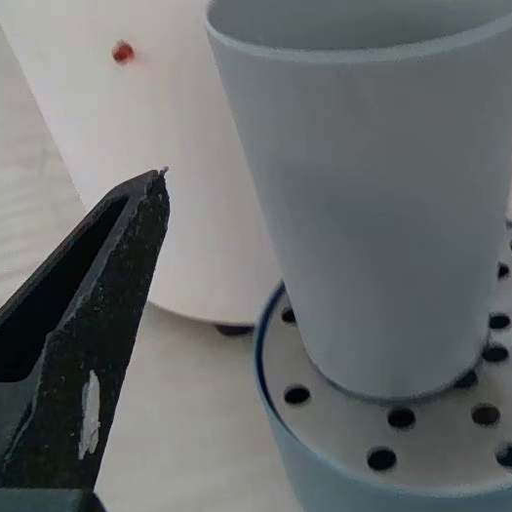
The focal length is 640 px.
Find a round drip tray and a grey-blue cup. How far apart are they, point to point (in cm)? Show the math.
Round drip tray: pixel (470, 465), depth ~ 16.9 cm
Grey-blue cup: pixel (349, 97), depth ~ 12.3 cm
Difference across the image ~ 9.5 cm
Depth difference = 16.9 - 12.3 = 4.6 cm
Distance = sqrt(difference across the image**2 + depth difference**2) = sqrt(9.5**2 + 4.6**2) = 10.6 cm
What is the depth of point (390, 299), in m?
0.163
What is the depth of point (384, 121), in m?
0.126
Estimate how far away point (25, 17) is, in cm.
21.5
